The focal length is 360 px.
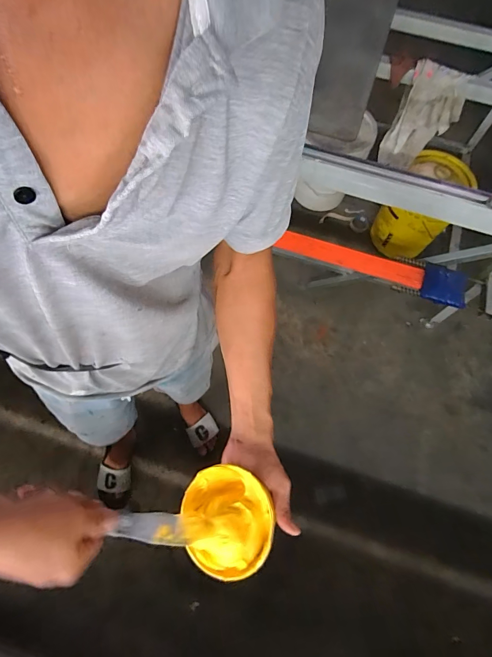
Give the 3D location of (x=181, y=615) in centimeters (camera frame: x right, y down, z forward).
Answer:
(-19.6, 87.1, 108.1)

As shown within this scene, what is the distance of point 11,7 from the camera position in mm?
150

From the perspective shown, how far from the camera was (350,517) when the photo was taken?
47.80 inches

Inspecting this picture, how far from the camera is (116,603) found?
1014mm

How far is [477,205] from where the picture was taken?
72.7 centimetres

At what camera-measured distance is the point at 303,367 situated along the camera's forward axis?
4.589 ft

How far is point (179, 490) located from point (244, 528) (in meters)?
0.917

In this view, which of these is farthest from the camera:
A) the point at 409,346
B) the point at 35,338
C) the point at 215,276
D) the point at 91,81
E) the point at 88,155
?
the point at 409,346

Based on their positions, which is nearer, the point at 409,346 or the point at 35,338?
the point at 35,338

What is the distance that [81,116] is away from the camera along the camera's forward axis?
19.2cm

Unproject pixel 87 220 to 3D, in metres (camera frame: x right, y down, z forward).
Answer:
(-0.102, -0.069, 0.229)

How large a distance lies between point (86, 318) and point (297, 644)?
1.297 metres

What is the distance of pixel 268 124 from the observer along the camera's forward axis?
255mm

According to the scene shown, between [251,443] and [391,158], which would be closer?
[251,443]

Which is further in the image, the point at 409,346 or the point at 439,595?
the point at 409,346

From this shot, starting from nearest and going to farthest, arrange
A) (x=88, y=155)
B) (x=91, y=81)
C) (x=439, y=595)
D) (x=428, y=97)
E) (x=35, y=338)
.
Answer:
(x=91, y=81), (x=88, y=155), (x=35, y=338), (x=428, y=97), (x=439, y=595)

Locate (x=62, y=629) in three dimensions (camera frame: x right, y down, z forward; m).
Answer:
(-0.616, 1.008, 1.191)

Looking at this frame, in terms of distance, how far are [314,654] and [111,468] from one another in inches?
33.68

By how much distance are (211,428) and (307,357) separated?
46.2cm

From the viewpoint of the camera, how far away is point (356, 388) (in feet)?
4.590

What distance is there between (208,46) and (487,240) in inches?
58.71

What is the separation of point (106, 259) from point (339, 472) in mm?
1210

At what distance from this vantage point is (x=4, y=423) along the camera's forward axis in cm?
127.2
